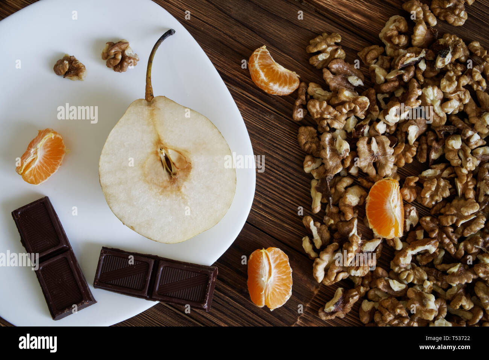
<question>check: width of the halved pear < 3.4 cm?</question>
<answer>No.</answer>
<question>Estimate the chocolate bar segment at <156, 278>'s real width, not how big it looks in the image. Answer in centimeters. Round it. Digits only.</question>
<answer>3</answer>
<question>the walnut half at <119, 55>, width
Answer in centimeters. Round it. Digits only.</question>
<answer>2</answer>
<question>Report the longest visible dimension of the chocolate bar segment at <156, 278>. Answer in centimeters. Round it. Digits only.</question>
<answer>7</answer>
